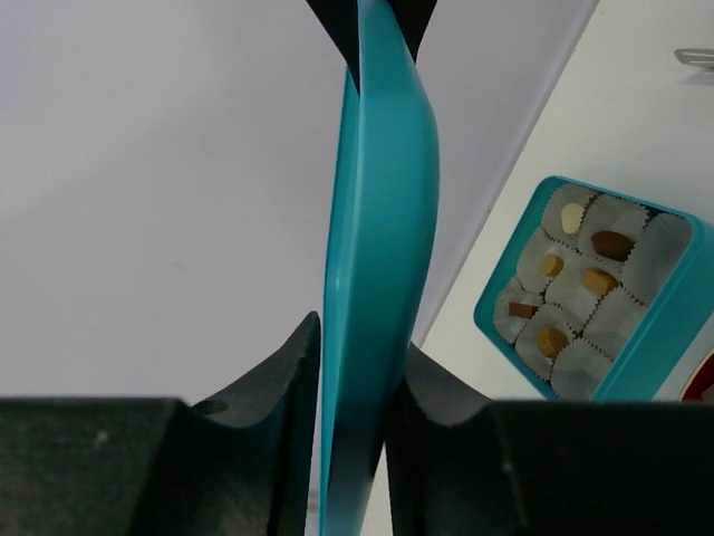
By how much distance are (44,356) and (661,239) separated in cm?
73.0

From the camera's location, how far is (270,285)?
2.039ft

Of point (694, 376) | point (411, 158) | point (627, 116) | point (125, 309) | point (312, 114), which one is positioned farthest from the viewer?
point (125, 309)

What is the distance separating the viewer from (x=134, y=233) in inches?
21.71

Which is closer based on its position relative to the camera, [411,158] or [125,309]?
[411,158]

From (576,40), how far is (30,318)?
0.795 metres

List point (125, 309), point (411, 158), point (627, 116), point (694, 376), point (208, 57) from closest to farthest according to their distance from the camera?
1. point (411, 158)
2. point (694, 376)
3. point (627, 116)
4. point (208, 57)
5. point (125, 309)

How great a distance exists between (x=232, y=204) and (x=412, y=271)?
0.532 metres

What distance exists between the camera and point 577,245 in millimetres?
447

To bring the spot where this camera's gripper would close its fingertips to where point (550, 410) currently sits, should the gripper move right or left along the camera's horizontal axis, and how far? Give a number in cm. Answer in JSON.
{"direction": "right", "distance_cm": 1.8}

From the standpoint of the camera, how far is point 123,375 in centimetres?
62.8

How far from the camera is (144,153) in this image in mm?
517

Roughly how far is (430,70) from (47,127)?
455 mm

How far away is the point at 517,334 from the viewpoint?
472 mm

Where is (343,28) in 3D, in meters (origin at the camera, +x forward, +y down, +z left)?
(0.146, -0.081, 0.005)

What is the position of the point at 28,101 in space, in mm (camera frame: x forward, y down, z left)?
(473, -185, 360)

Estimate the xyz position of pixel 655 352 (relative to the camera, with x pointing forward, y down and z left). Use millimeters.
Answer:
(326, 62, -224)

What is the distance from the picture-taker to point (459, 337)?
60.8 cm

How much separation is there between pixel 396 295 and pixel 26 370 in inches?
27.94

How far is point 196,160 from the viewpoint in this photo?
53.3 cm

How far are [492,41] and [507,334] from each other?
37.0 cm

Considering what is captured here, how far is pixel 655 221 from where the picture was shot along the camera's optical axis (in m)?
0.360

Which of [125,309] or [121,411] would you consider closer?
[121,411]

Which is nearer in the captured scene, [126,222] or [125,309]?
[126,222]

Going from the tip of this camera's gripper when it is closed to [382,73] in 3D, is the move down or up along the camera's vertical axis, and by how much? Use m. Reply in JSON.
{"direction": "up", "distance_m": 0.050}

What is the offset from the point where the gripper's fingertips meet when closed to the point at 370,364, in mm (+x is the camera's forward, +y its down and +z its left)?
(-74, -2, -6)

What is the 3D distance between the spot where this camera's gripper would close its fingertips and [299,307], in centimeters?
50.5
